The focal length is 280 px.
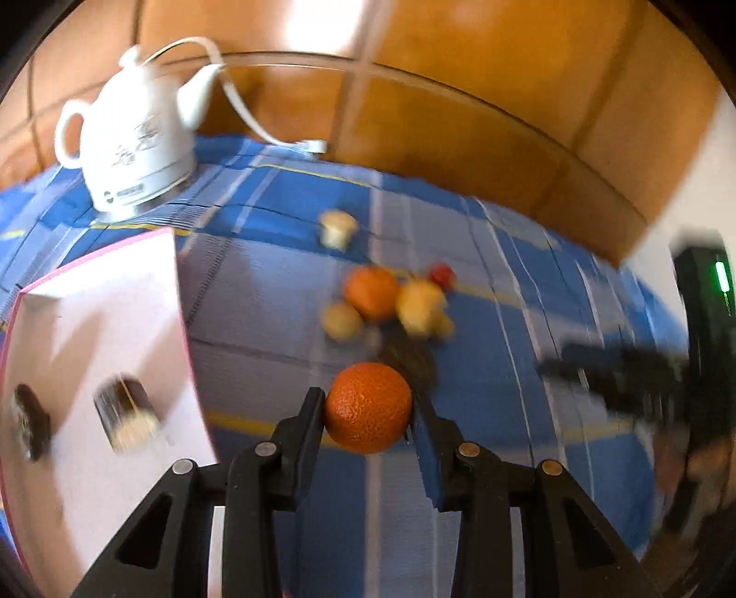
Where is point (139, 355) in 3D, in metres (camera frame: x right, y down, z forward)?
(-0.153, 0.023, 0.145)

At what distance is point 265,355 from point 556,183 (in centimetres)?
54.4

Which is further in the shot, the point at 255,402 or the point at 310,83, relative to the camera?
the point at 310,83

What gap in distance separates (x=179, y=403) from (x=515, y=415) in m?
0.245

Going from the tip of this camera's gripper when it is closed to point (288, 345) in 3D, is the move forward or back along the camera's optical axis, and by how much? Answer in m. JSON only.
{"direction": "forward", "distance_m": 0.055}

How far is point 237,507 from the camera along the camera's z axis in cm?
5.0

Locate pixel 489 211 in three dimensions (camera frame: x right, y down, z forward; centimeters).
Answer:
(19.7, -17.4, 39.5)

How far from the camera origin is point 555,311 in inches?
11.86

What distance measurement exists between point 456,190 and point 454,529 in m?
0.469

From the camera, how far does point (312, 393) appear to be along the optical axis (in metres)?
0.109

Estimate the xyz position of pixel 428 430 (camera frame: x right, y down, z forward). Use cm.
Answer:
(2.0, 3.6, 8.7)

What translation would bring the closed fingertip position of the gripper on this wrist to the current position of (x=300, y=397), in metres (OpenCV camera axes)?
(-0.040, 0.012, 0.036)

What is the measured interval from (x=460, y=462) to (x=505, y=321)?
0.744ft

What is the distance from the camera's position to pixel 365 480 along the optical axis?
146mm

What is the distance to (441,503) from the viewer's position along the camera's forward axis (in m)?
0.063

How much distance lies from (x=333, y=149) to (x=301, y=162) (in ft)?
0.216

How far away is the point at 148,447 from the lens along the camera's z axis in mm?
116

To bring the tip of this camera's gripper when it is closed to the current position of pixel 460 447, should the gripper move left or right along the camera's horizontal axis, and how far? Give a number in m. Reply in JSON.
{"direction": "right", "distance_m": 0.029}

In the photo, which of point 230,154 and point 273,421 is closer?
point 273,421

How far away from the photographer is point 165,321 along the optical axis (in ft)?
0.540

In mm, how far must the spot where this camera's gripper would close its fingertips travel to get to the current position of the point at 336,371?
58

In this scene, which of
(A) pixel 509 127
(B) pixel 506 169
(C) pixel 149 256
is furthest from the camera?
(B) pixel 506 169

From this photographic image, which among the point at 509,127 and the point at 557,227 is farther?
the point at 557,227

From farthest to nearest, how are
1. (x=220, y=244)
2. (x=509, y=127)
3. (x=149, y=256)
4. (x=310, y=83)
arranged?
(x=509, y=127) > (x=310, y=83) > (x=220, y=244) > (x=149, y=256)

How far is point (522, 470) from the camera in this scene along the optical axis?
2.69 inches

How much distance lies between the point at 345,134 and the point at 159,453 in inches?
17.27

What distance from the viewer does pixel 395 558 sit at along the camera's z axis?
11.9cm
